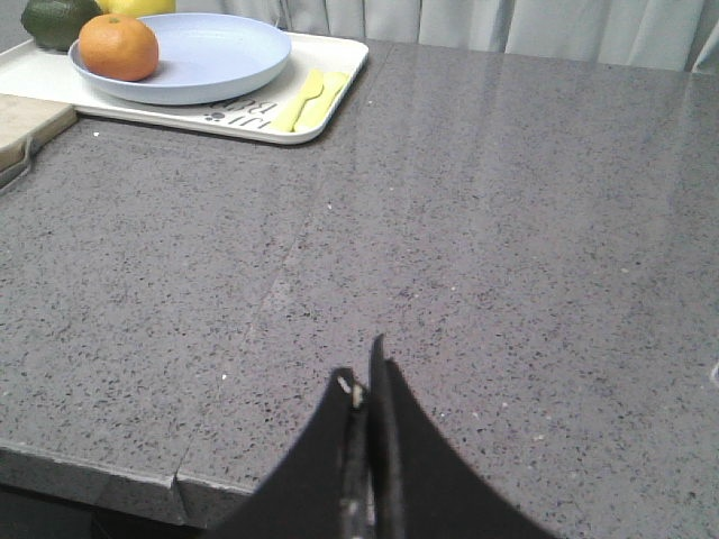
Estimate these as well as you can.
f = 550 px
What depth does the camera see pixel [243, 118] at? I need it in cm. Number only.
52.7
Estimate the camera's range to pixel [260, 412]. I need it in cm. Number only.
27.8
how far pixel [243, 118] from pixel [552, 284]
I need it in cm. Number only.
32.3
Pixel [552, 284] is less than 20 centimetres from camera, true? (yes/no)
No.
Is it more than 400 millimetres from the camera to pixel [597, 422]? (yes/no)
No.
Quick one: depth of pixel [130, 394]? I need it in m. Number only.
0.284
